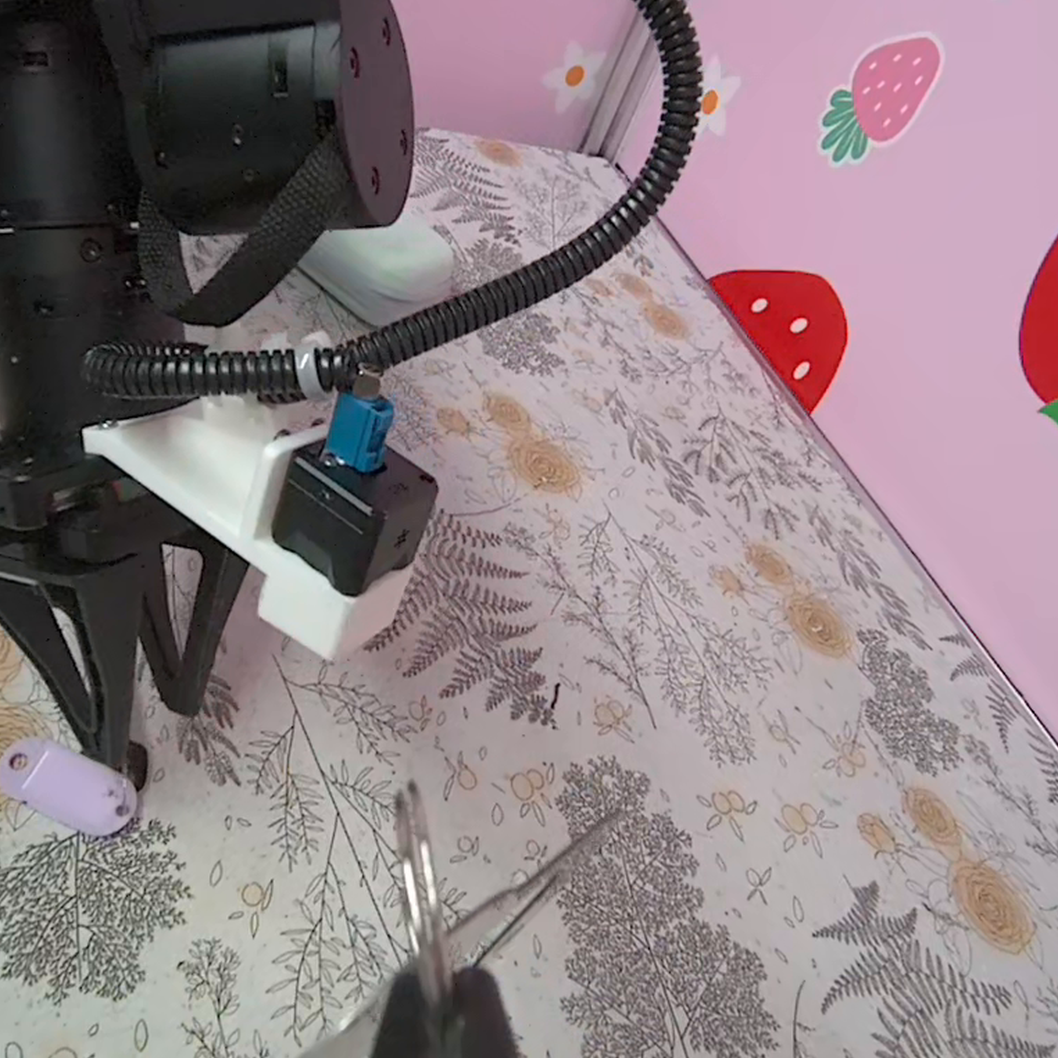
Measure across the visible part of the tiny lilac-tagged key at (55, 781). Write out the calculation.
Actual size ≈ 5.0 cm
Endpoints: (3, 757), (134, 818)
Size in pixels = sqrt((134 - 3)^2 + (818 - 757)^2) = 145 px
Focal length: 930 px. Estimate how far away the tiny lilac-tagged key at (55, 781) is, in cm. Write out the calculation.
Depth = focal length * actual size / size in pixels = 930 * 5.0 / 145 = 32.1 cm
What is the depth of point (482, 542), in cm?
47.3
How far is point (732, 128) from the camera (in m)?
0.773
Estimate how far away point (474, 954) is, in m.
0.331
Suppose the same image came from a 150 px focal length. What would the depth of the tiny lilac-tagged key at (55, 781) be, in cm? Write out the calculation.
Depth = focal length * actual size / size in pixels = 150 * 5.0 / 145 = 5.2 cm
